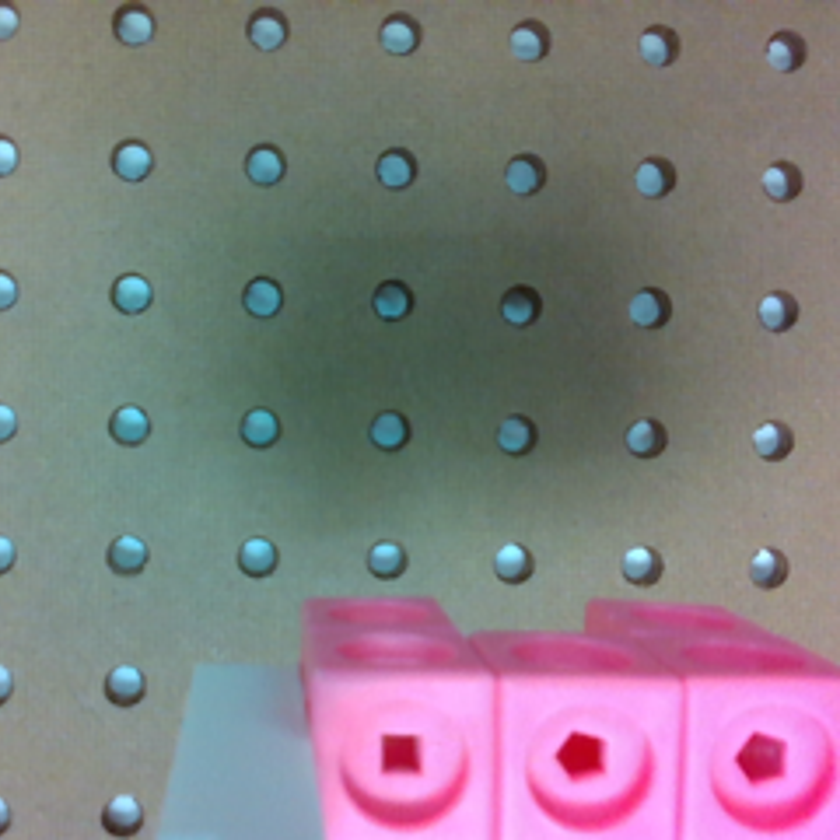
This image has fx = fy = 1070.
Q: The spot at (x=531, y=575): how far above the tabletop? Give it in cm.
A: 0.0 centimeters.
